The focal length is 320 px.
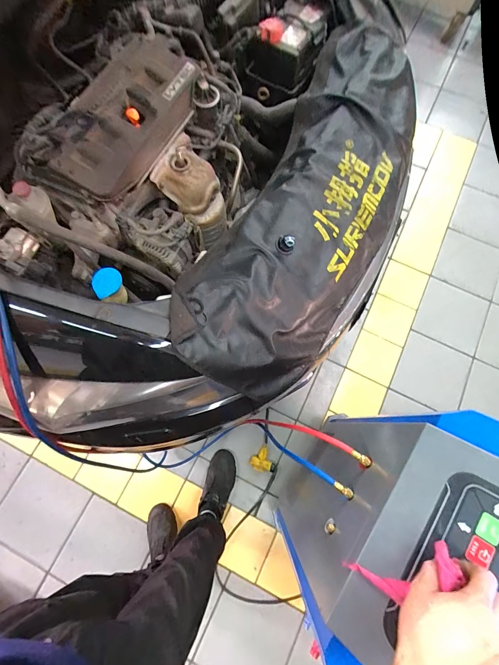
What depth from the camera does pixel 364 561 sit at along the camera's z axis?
0.461 meters

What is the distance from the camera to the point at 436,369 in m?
1.511

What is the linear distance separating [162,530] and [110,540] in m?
0.251

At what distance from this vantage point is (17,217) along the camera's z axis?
25.61 inches

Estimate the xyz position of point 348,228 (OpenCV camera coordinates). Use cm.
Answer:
(23.2, -24.5, 74.5)

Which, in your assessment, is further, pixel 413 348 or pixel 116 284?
pixel 413 348

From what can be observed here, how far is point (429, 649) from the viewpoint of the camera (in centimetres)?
32.6

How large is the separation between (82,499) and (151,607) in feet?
2.617

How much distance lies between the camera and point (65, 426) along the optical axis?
2.075 feet

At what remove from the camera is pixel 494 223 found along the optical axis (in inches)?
65.03

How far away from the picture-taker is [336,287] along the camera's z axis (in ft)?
2.457

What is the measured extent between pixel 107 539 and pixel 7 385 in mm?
998

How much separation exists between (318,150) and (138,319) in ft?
1.901

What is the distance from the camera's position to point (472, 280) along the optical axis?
1.551 m

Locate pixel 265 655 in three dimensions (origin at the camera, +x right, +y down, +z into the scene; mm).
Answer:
(59, 1155, 1134)

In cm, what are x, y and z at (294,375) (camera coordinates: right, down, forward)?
(11.6, 11.0, 81.0)

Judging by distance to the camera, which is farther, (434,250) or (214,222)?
(434,250)

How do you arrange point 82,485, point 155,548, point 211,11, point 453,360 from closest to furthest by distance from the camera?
point 211,11 → point 155,548 → point 82,485 → point 453,360

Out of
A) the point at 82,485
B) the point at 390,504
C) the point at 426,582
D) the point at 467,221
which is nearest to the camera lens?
the point at 426,582

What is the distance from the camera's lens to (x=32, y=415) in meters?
0.607

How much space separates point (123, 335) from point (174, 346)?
0.103 m

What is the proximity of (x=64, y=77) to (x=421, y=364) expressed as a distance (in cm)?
178.9
